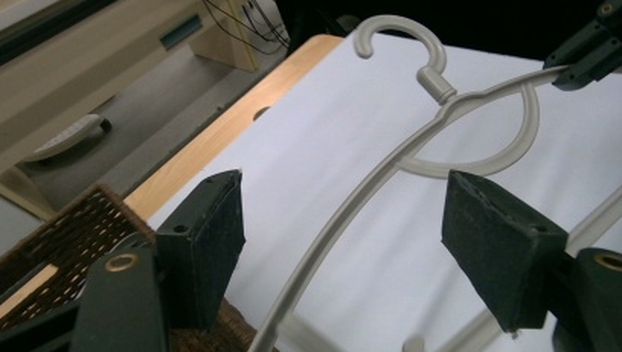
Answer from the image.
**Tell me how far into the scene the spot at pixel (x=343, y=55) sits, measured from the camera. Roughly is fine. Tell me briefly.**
58 centimeters, roughly.

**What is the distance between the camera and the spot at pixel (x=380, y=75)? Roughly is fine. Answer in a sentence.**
Its depth is about 53 centimeters.

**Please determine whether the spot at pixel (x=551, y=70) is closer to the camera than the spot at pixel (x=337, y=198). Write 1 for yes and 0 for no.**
1

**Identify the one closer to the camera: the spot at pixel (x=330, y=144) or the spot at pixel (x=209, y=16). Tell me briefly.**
The spot at pixel (x=330, y=144), it seems.

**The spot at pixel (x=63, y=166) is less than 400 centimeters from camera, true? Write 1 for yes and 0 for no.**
1

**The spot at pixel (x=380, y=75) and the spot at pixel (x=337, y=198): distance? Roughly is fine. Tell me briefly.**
Estimated: 24 centimeters.

